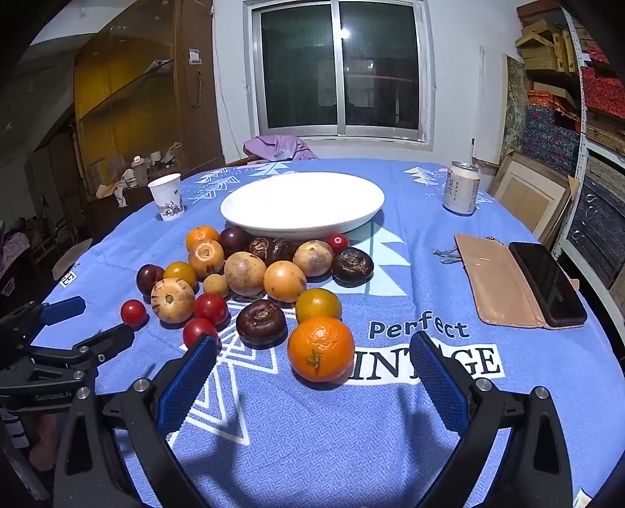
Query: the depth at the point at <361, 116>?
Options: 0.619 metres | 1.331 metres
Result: 1.331 metres
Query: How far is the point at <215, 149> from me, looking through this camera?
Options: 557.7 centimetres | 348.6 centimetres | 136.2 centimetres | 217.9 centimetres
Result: 136.2 centimetres
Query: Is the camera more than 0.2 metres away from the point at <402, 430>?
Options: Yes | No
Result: No
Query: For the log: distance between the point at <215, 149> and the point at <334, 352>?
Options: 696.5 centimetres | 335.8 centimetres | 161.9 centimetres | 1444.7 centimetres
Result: 161.9 centimetres
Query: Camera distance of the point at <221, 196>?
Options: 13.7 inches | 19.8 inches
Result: 19.8 inches
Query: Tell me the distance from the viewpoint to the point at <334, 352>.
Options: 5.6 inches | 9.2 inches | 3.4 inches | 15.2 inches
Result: 5.6 inches
